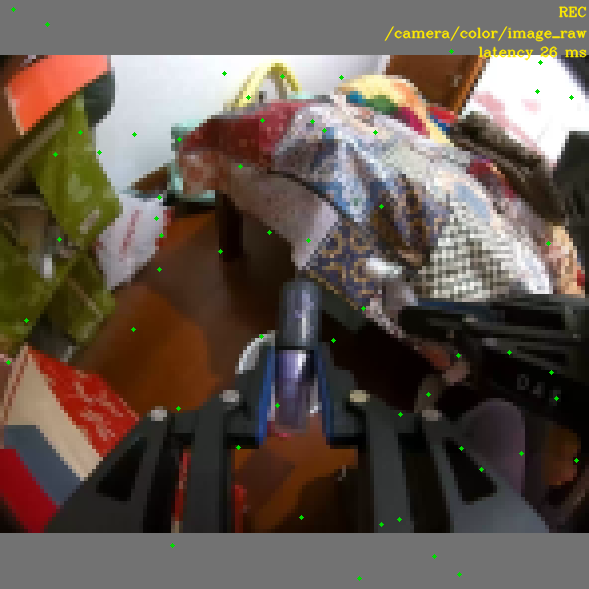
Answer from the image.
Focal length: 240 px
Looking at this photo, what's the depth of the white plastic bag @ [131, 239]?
23.2 inches
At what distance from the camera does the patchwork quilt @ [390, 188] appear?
12.4 inches
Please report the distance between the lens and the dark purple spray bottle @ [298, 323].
4.9 inches
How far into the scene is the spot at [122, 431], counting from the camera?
12.1 inches
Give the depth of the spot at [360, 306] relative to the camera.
15.1 inches
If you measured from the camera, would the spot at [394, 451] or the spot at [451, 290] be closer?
The spot at [394, 451]
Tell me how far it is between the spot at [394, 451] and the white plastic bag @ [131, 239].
30.9 inches
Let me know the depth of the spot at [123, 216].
21.1 inches
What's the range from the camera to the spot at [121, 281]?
24.5 inches
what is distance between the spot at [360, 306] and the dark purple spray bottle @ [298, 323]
11.0 inches
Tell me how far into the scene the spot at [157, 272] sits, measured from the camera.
27.0 inches
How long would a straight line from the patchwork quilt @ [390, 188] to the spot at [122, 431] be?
25.2 inches
